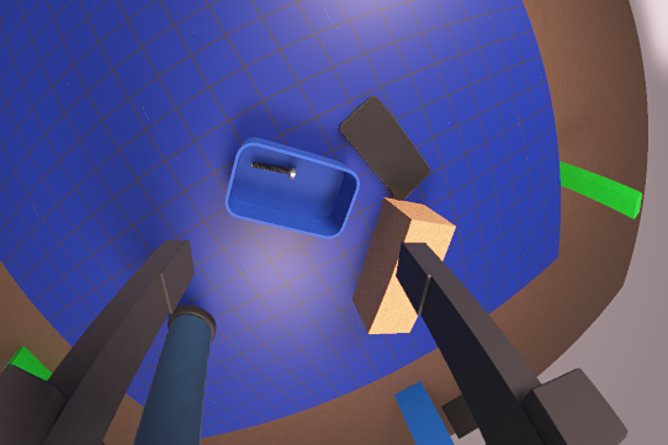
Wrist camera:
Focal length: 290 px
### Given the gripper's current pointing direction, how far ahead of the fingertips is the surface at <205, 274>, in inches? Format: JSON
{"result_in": 10.5}

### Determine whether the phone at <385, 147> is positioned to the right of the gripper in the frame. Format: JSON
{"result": true}

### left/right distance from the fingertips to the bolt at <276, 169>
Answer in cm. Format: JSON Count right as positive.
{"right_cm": -2.6}

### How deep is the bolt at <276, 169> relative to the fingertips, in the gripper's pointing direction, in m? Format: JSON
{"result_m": 0.260}

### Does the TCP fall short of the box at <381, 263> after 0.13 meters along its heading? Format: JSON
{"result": true}

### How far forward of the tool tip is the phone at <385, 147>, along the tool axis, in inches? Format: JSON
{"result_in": 11.3}

